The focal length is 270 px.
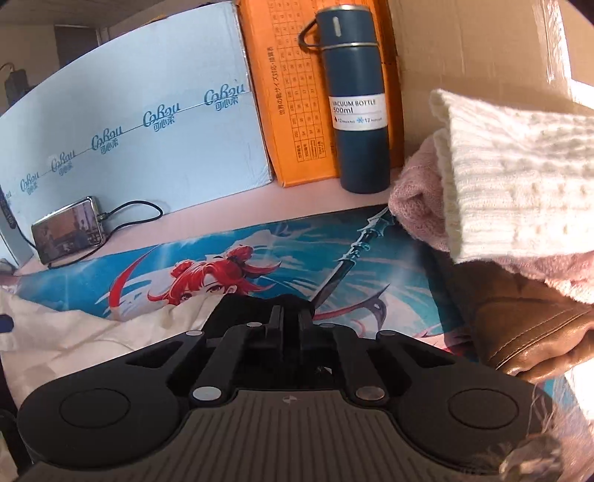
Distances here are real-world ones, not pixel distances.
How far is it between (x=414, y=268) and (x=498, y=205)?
0.10 m

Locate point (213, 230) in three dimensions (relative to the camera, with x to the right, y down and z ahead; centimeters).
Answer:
(-8.3, -1.9, 30.5)

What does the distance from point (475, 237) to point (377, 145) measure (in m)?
0.21

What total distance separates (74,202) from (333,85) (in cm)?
38.8

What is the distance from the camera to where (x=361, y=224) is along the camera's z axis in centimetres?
25.7

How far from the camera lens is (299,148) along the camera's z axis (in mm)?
338

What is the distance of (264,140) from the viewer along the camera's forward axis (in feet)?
1.16

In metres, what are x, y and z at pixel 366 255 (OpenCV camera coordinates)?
(0.063, 0.007, 0.218)

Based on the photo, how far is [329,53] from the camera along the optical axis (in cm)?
23.5

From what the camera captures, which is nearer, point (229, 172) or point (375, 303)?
point (375, 303)

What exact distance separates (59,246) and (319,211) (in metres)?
0.40

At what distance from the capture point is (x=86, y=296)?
9.49 inches

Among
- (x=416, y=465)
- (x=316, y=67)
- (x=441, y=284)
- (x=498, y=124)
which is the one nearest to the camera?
(x=416, y=465)

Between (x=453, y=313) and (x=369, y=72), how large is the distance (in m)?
0.24

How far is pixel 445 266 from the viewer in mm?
165

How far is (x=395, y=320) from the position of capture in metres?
0.16

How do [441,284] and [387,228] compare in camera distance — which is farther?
[387,228]

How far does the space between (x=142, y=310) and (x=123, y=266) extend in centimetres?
9.8

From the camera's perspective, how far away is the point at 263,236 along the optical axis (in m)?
0.27

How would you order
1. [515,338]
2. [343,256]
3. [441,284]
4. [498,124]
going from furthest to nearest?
1. [343,256]
2. [441,284]
3. [498,124]
4. [515,338]

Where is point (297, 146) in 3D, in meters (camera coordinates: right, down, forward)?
(0.012, -0.127, 0.336)

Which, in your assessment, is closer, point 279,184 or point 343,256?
point 343,256

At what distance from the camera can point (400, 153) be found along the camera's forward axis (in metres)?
0.33
